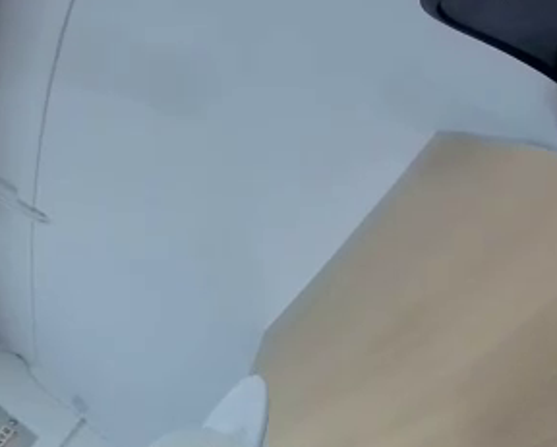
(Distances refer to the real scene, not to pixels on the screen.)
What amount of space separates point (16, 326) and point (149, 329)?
5.917 feet

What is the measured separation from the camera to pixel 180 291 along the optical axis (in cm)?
133.8

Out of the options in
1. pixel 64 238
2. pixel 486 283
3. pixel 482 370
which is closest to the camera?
pixel 482 370

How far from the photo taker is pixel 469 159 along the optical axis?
0.58m

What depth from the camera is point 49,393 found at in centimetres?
226.9

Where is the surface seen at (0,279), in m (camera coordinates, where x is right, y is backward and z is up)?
(-2.316, -1.810, -0.304)

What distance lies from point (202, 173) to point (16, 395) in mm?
3353

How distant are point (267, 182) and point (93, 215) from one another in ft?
3.08

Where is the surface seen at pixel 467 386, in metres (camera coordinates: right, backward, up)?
(0.208, -0.255, -0.155)

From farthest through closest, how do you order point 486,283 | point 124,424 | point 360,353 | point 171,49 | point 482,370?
point 124,424, point 171,49, point 360,353, point 486,283, point 482,370

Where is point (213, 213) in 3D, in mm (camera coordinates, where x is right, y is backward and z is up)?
(-255, -1172, 44)

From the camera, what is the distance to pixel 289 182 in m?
1.06

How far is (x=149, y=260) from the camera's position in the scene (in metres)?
1.34

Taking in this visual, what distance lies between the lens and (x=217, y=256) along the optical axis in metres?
1.23

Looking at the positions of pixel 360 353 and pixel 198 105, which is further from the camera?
pixel 198 105

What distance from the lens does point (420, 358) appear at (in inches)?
13.68

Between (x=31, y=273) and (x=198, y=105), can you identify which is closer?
(x=198, y=105)

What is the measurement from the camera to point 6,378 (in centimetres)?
212.5

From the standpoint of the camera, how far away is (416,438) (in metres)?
0.25

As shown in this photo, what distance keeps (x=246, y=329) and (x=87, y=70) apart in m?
1.38

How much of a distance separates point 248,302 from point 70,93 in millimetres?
1280

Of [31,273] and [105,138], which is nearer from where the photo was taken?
[105,138]

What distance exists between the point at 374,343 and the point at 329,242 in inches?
24.50
